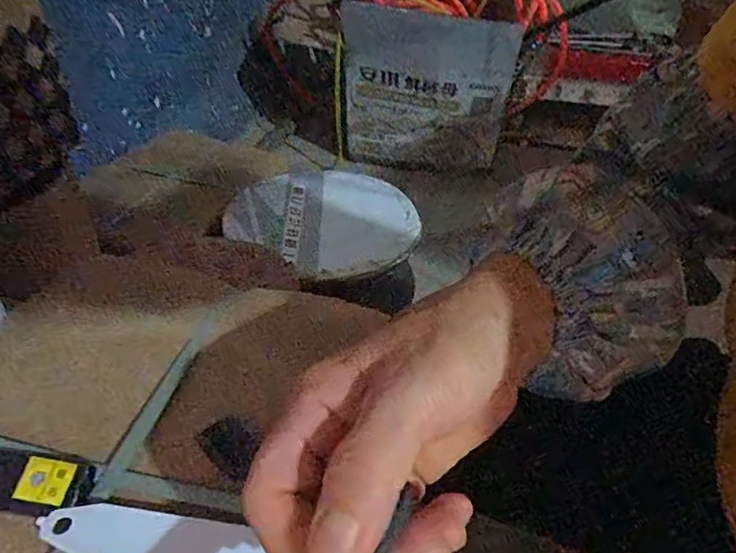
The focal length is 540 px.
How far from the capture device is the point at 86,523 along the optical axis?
0.723 ft

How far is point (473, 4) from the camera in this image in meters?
1.145

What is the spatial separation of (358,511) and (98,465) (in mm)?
151

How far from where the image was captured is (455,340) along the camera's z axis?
0.609 ft

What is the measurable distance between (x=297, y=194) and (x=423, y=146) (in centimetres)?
52.0

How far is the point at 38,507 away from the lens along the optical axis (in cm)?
22.5

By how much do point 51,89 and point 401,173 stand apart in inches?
33.10

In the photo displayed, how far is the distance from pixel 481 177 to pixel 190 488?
3.910 feet

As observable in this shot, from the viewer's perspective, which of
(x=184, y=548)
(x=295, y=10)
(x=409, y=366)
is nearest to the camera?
(x=409, y=366)

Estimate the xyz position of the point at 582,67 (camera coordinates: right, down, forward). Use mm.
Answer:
(513, -501, 1299)

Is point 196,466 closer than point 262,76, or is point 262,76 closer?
point 196,466

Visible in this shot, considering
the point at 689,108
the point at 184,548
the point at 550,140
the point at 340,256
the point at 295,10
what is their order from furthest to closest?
1. the point at 550,140
2. the point at 295,10
3. the point at 340,256
4. the point at 689,108
5. the point at 184,548

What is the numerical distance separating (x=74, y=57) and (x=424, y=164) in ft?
2.743

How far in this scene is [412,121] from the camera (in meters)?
1.203

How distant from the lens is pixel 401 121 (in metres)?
1.215

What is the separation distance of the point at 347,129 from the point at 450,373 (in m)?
1.135

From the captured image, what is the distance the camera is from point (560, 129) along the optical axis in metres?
1.350

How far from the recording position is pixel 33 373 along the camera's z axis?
282 mm

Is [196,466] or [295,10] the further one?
[295,10]

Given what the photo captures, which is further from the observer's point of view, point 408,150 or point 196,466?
point 408,150

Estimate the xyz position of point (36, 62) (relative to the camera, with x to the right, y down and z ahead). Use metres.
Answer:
(-0.304, -0.197, 0.498)

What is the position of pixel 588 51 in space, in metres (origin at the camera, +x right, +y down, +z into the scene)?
(0.519, -0.529, 1.274)

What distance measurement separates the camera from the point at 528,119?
130.3cm
